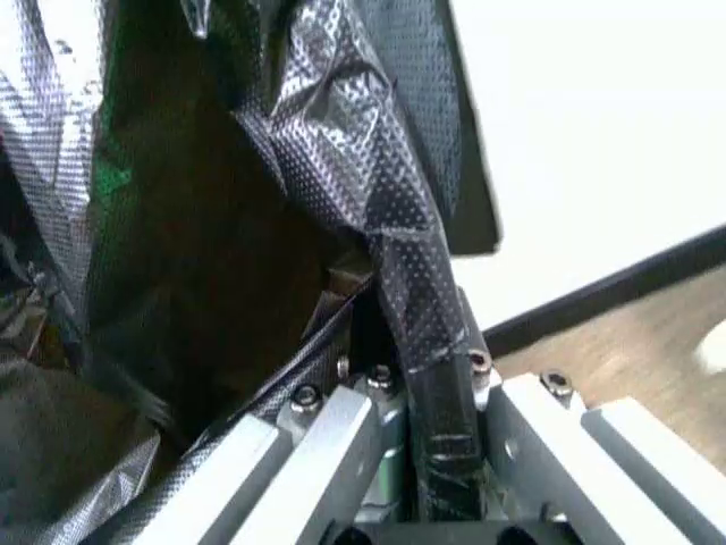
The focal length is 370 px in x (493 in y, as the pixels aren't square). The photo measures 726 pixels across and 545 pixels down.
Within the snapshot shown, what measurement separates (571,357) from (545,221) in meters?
0.170

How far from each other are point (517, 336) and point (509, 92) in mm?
285

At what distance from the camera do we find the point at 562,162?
1.392 feet

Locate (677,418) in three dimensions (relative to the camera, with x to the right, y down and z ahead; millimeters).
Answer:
(385, 127, 436)

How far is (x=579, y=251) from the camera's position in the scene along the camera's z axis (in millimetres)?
488

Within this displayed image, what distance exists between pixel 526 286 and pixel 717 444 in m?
0.236

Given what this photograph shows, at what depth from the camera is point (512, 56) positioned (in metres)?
0.366

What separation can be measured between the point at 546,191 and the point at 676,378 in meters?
0.248

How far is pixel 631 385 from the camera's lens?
477 mm

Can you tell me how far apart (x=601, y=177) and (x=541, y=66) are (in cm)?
14.3

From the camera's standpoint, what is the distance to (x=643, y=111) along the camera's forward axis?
39.9 cm

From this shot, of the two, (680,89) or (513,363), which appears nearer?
(680,89)

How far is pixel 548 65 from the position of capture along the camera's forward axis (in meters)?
0.372

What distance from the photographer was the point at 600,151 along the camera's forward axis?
42.0cm

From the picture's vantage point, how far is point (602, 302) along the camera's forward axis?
53.3 cm

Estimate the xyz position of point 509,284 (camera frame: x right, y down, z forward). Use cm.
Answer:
(21.1, 0.8, 50.9)

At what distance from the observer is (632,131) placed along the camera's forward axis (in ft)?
1.345

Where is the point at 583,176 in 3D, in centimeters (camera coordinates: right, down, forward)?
(27.0, -8.9, 43.4)

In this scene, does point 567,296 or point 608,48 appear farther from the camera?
point 567,296

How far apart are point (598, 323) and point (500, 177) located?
0.258 m

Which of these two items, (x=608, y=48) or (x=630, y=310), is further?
(x=630, y=310)
